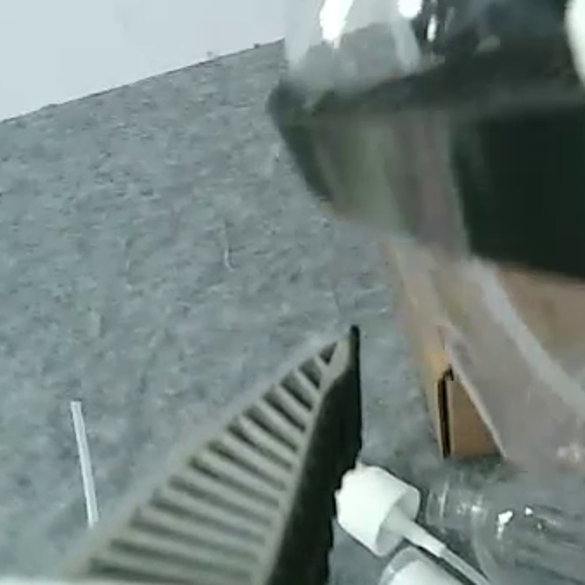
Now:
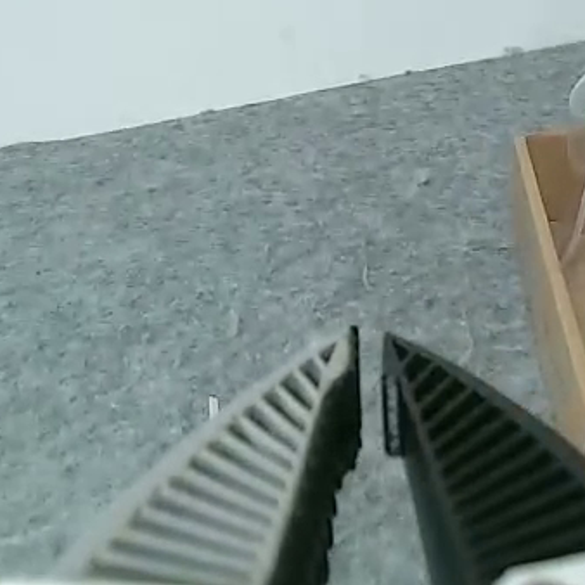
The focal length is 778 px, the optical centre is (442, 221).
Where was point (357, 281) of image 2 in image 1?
[219, 264]
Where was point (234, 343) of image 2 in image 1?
[97, 343]
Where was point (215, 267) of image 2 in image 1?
[71, 268]
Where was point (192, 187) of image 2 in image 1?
[40, 188]
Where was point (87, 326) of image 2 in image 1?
out of view
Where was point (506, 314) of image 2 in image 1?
[369, 279]
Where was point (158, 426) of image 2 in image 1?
[24, 438]
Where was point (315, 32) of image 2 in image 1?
[165, 8]
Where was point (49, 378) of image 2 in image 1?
out of view
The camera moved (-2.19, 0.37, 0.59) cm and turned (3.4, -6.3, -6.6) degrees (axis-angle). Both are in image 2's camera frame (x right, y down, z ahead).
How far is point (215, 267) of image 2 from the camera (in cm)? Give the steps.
Same point in image 1: (71, 268)
Lens distortion: small
Without the rotation = (71, 268) rotated by (-3.4, 6.3, 6.6) degrees = (165, 275)
Shift in x = 165 - 215 = -50 px
Pixels from centre = 165 - 442 = -277 px
Depth = (focal length × move right - pixels from centre × move ahead) / shift = (778 × (-2.19) - (-277) × 0.59) / (-50) = (-1703.82 - (-163.43)) / (-50) = -1540.39 / (-50) = 30.8 cm
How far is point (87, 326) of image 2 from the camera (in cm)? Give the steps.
Same point in image 1: out of view, so can't triangulate
Depth ≈ 29.8 cm
